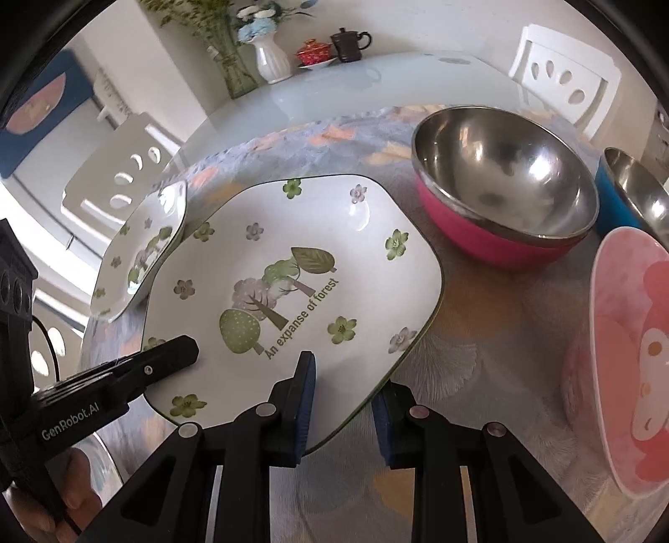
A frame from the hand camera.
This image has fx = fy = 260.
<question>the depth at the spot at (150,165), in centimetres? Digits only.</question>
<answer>46.7</answer>
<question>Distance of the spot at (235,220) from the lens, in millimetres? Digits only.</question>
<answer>194</answer>
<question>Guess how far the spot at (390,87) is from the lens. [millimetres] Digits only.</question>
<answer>328</answer>
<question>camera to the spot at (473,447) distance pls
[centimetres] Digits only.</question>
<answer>6.0</answer>
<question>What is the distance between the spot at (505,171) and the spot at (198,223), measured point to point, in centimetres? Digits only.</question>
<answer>29.5</answer>
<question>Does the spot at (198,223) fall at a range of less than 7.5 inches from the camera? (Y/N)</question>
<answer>N</answer>
